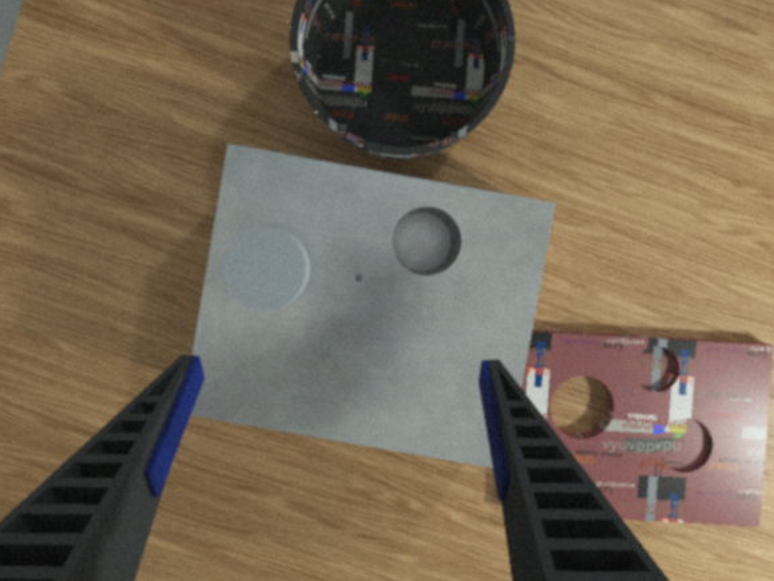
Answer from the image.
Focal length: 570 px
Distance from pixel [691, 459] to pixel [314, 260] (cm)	33.3cm
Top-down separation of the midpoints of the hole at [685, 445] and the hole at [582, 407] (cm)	8.5cm
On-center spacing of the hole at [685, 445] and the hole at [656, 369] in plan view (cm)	6.3cm
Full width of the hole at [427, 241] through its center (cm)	4.5cm
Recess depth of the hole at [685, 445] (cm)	0.5cm
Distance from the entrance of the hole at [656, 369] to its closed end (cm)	0.7cm
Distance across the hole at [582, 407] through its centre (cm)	4.9cm
